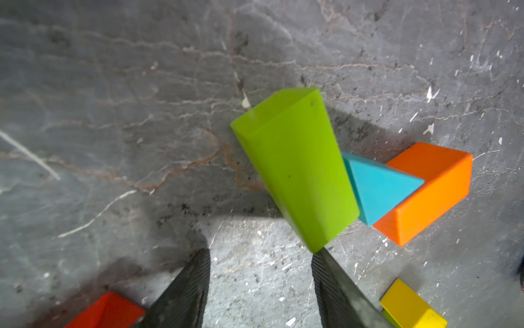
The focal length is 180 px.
Query: how far are the fingertips from the teal triangle located at <383, 186>? Answer in a sentence.
Result: The straight-line distance between the gripper tips and the teal triangle located at <383, 186> is 6.9 cm.
Query: Relative to my gripper, is the orange block located at <441, 165> on the left or the right? Answer in a sentence.
Result: In the photo, the orange block located at <441, 165> is found to the right of the gripper.
Query: Compute the up-down displacement of the orange block located at <441, 165> from the gripper's pointing axis in the gripper's own frame. Answer in a sentence.
Result: The gripper-frame vertical offset from the gripper line to the orange block located at <441, 165> comes out to 3.7 cm up.
